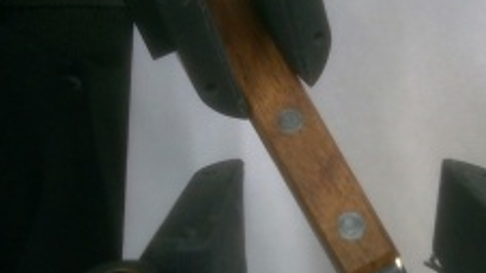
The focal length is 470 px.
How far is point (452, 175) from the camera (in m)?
0.09
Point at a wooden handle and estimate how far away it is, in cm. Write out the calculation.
Pixel: (284, 115)
Edge pixels: (250, 119), (304, 88)
Apparent size = √((304 − 250)² + (119 − 88)²) = 62 px
Real size ≈ 1.4 cm
Depth = focal length × real size ÷ apparent size = 470 × 1.4 ÷ 62 = 10.6 cm
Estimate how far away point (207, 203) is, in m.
0.08
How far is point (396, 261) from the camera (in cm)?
9.6
